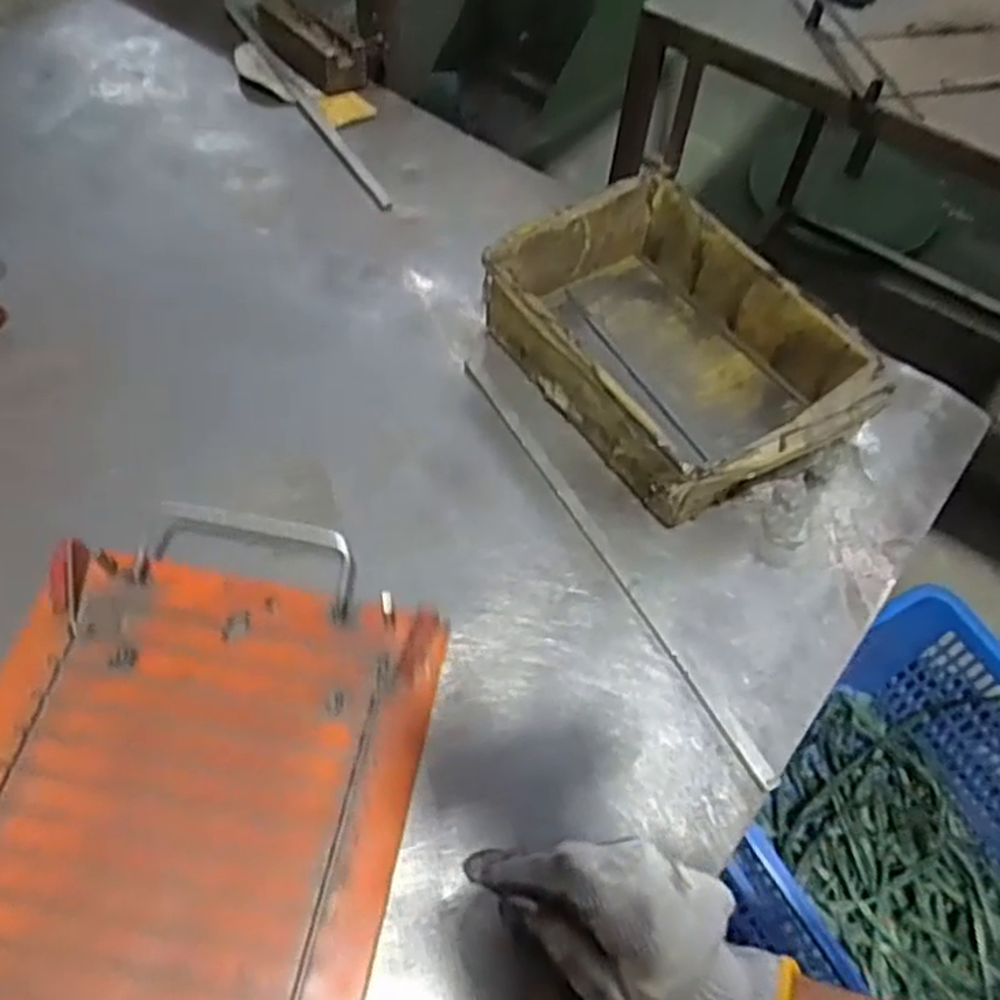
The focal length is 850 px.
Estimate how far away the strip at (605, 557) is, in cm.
56.5
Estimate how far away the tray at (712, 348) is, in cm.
61.5
